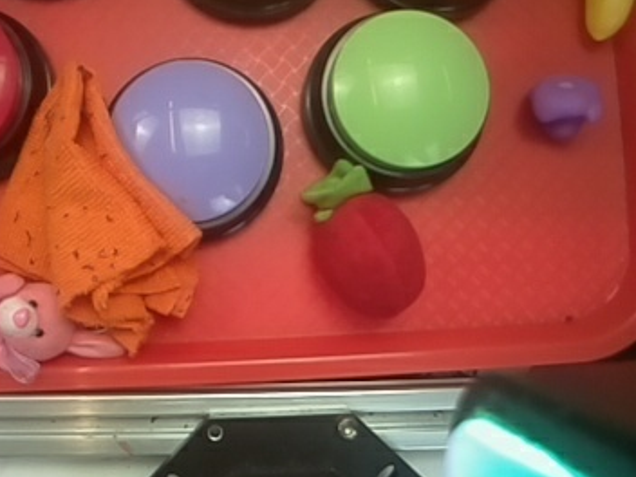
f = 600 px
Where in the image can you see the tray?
(622, 205)
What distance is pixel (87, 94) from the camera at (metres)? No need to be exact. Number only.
0.25
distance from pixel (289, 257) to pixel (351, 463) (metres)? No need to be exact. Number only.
0.10
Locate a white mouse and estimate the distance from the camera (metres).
Not found.
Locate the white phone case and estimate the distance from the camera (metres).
Not found.
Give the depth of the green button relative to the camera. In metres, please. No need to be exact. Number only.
0.27
